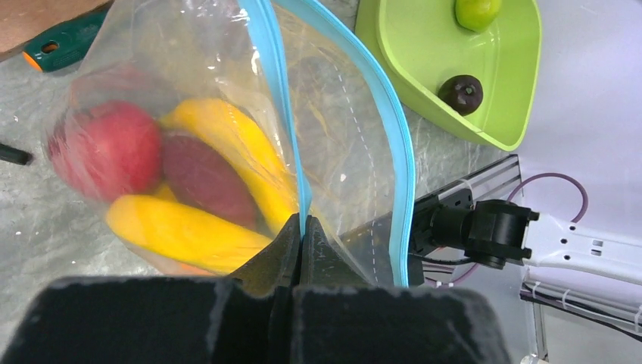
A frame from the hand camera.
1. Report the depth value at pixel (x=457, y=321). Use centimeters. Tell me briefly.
Somewhere near 3.2 cm.
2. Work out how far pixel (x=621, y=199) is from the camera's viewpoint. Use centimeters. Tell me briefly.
About 55.3 cm.
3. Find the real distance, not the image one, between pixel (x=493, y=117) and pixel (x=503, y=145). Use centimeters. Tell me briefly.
It comes to 9.9 cm.
